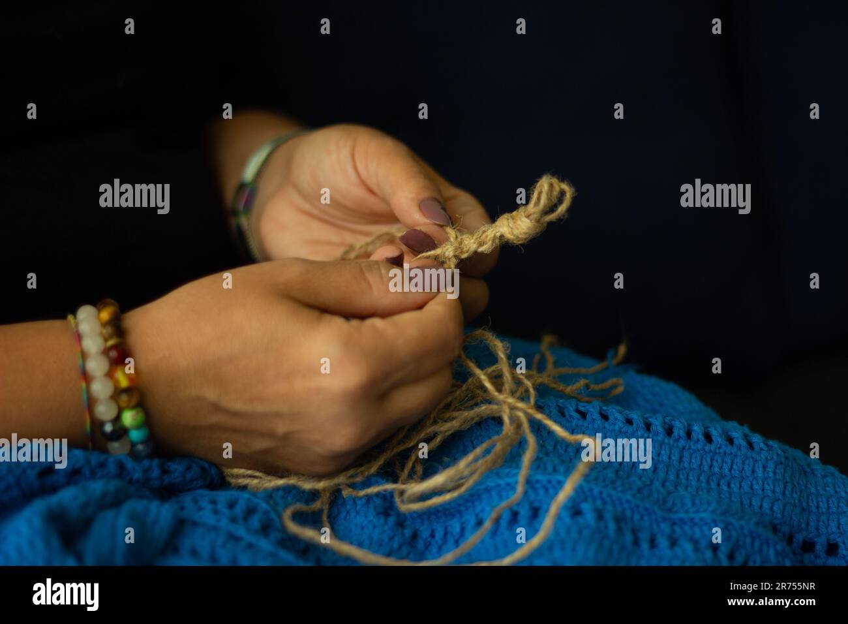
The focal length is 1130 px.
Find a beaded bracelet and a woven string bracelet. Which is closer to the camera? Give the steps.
Beaded bracelet: pixel (112, 380), depth ~ 45.5 cm
Woven string bracelet: pixel (250, 194), depth ~ 63.3 cm
Compare the depths: 45.5 < 63.3
Closer to the camera: beaded bracelet
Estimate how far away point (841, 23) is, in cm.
65.1
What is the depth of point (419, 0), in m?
0.672
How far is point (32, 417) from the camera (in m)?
0.451
